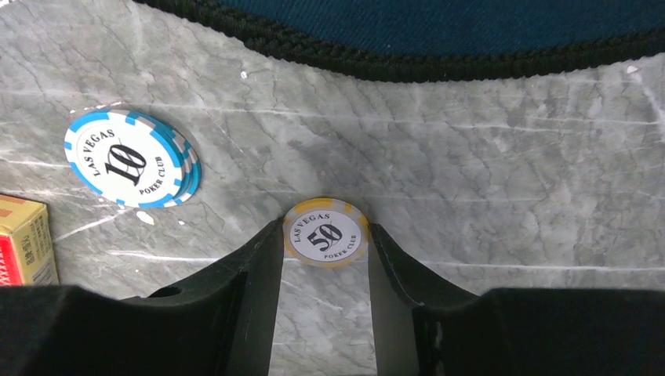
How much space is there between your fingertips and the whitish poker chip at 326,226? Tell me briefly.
Straight-line range from the fingertips to the whitish poker chip at 326,226: 3 mm.
